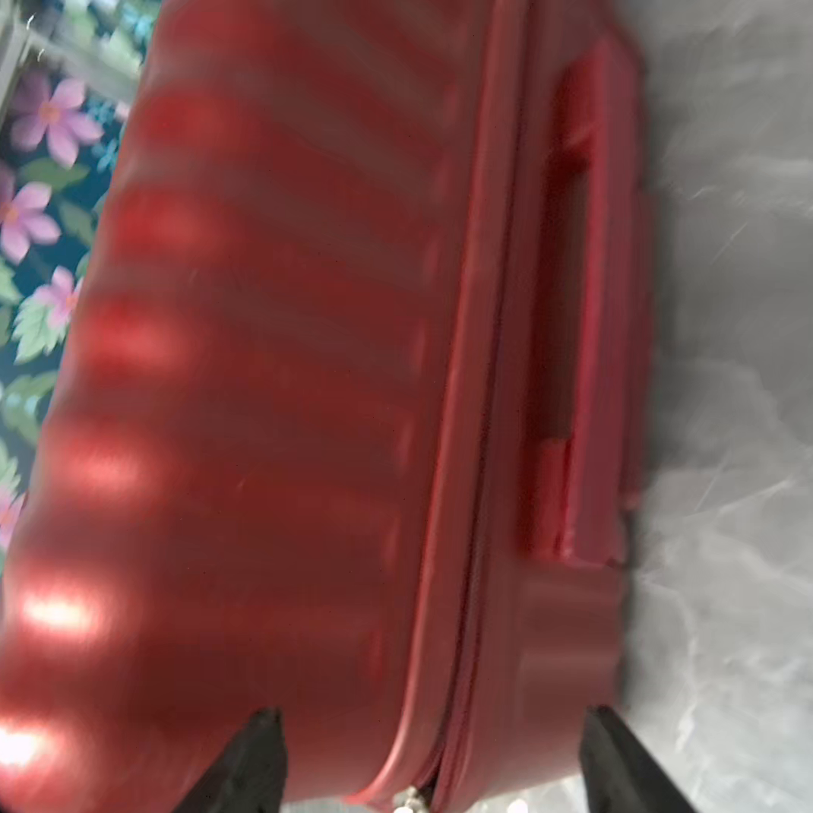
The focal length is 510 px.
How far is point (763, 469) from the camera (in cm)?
22.8
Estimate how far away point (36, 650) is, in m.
0.12
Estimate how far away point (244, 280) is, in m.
0.15
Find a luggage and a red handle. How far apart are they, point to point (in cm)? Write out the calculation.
Luggage: at (321, 523), depth ≈ 15.7 cm
Red handle: at (599, 115), depth ≈ 23.3 cm
Gap in the image plane ≈ 19.7 cm
Depth gap = 23.3 - 15.7 = 7.6 cm
Distance = sqrt(gap in the image plane^2 + depth gap^2) = sqrt(19.7^2 + 7.6^2) = 21.1 cm
